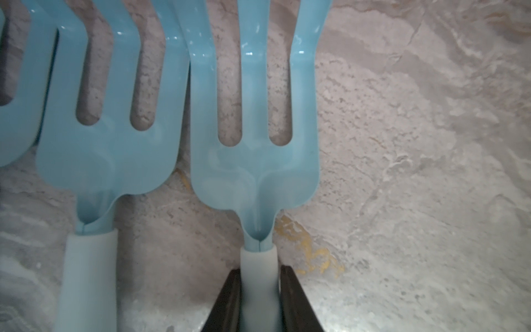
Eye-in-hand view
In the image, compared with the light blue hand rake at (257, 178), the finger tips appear lower.
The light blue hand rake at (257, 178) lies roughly 4.6 cm from the fingertips.
